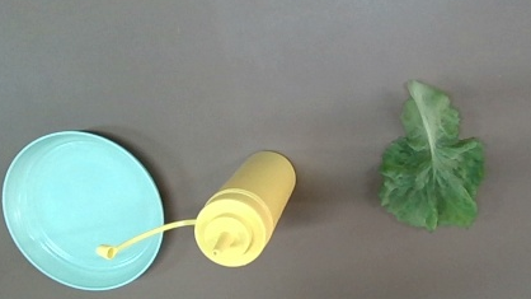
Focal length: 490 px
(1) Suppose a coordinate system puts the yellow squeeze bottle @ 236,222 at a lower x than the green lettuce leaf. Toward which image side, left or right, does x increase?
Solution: Right.
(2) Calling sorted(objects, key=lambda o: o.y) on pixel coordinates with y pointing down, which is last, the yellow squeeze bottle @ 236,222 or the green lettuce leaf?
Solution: The yellow squeeze bottle.
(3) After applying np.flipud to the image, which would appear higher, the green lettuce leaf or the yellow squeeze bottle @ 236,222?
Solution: The yellow squeeze bottle.
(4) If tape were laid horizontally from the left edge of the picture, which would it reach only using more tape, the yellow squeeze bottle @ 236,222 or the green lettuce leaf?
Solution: The green lettuce leaf.
